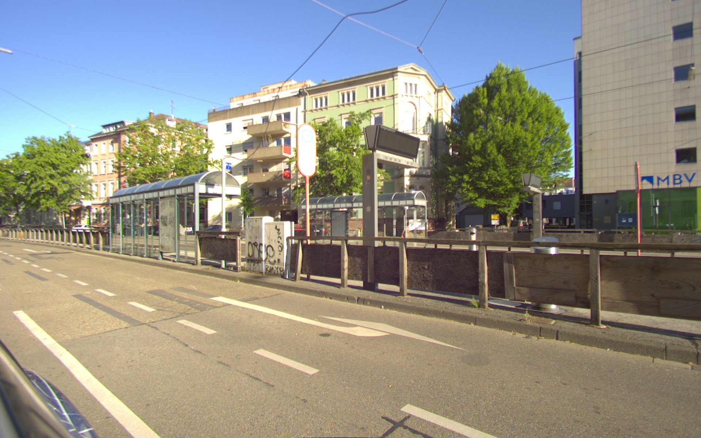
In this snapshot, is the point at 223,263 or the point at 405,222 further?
the point at 405,222

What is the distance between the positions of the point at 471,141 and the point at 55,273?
28.0 meters

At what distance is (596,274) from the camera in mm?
4621

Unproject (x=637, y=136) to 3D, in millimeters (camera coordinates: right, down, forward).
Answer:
(25031, -6778, 31205)

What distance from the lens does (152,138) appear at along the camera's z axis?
132 feet

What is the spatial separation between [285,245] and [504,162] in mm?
24685

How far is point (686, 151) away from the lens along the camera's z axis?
32.5m

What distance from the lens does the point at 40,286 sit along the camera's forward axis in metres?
8.77

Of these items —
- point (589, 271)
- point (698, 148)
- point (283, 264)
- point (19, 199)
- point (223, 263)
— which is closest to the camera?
point (589, 271)

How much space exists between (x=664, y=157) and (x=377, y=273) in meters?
35.1

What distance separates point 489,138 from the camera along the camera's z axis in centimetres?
3233

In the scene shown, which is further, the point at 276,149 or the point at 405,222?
the point at 276,149

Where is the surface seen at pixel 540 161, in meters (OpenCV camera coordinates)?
(15.47, -4.35, 28.75)

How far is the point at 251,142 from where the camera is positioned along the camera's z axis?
4438 centimetres

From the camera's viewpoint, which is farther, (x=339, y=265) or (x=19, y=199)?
(x=19, y=199)

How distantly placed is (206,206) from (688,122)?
50.5 meters

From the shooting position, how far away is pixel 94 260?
15064 mm

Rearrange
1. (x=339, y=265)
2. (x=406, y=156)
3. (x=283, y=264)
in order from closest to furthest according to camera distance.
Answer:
(x=339, y=265)
(x=406, y=156)
(x=283, y=264)

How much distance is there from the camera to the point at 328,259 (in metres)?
7.71

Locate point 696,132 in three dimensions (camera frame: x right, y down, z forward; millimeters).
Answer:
(27792, -6558, 28786)

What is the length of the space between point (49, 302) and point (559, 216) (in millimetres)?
71641

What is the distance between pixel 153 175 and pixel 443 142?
33621 mm

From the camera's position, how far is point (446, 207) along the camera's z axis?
40762 millimetres
